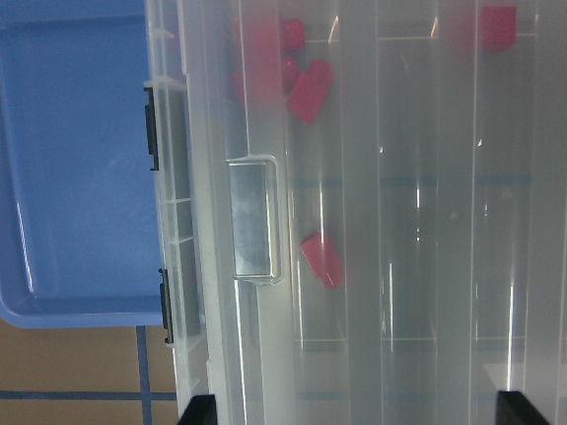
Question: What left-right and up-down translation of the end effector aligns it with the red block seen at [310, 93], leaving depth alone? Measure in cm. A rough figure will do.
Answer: left by 2 cm and up by 13 cm

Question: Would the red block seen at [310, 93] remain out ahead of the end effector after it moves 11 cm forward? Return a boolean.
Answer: true

